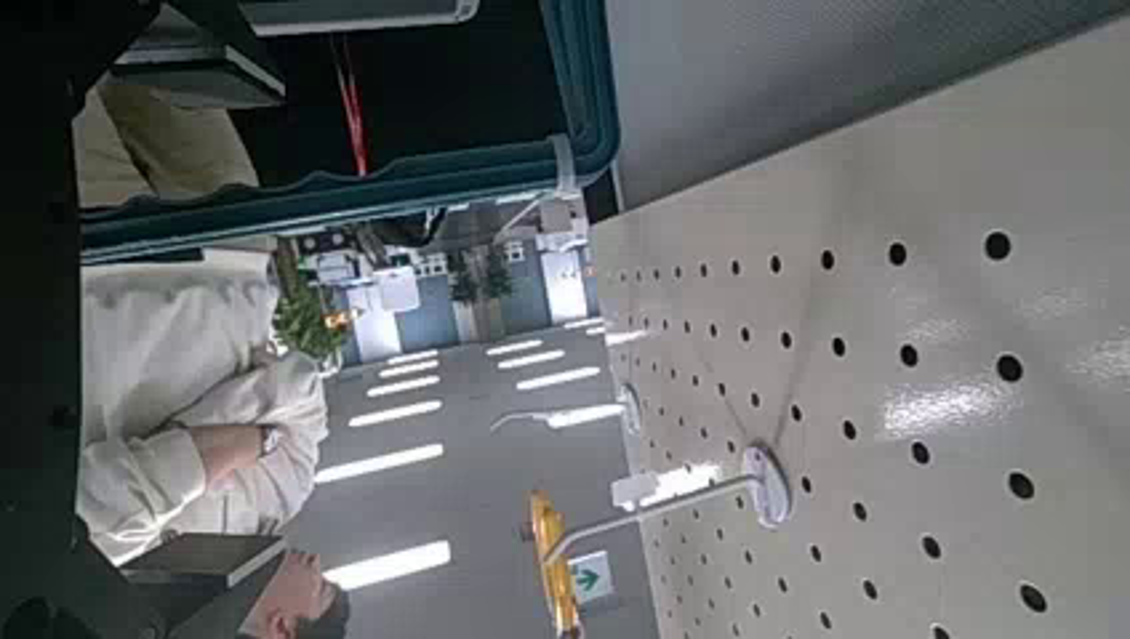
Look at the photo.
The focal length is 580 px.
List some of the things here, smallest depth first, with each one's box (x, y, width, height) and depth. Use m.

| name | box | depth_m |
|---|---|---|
| teal plastic crate | [83, 0, 538, 264] | 0.154 |
| metal pegboard hook | [541, 445, 251, 119] | 0.246 |
| green potted plant | [448, 253, 32, 53] | 6.453 |
| green potted plant | [485, 248, 29, 50] | 6.482 |

